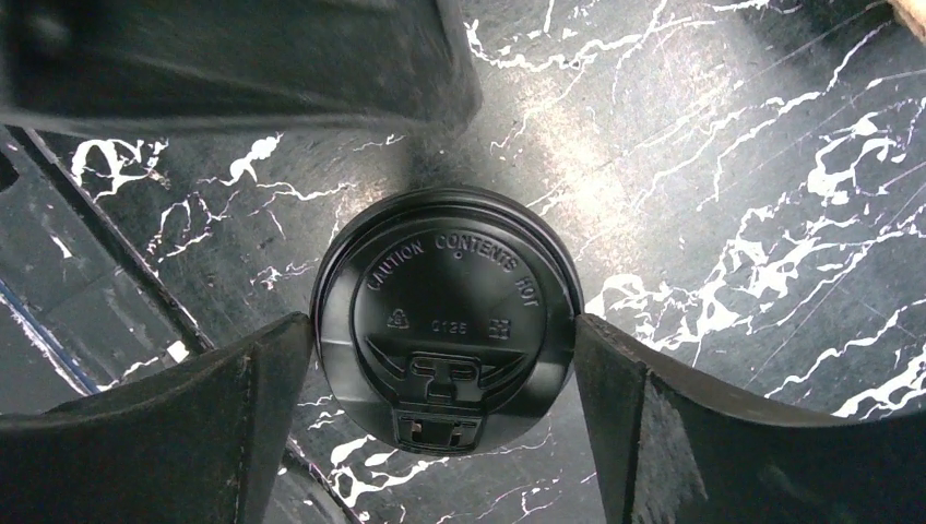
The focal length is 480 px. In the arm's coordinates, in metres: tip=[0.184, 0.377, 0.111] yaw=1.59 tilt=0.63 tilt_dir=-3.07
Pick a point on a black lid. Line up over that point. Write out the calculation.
Black lid: at (448, 294)
Spot straight below the gripper: (438, 322)
Gap right in the picture ≈ 0.003 m
Gap up in the picture ≈ 0.011 m
Picture right, in the arm's axes = (cos(yaw), sin(yaw)) = (cos(1.59), sin(1.59)) = (-0.019, 1.000)
Picture up, in the arm's axes = (-sin(yaw), cos(yaw)) = (-1.000, -0.019)
Move = gap right × picture right + gap up × picture up = 0.003 × (-0.019, 1.000) + 0.011 × (-1.000, -0.019) = (-0.011, 0.003) m
Target = tip + move = (0.184, 0.377) + (-0.011, 0.003) = (0.173, 0.380) m
Distance to move = √((-0.011)² + 0.003²) = 0.011 m
Lined up already (within 0.02 m)? 0.011 < 0.02, so yes
